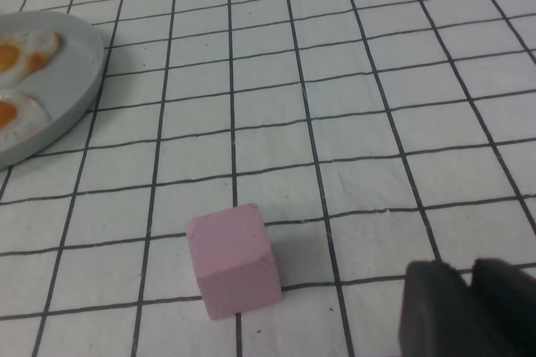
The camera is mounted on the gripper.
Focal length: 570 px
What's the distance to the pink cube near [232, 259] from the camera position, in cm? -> 24.3 centimeters
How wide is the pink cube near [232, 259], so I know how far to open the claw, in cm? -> 3.4 centimeters
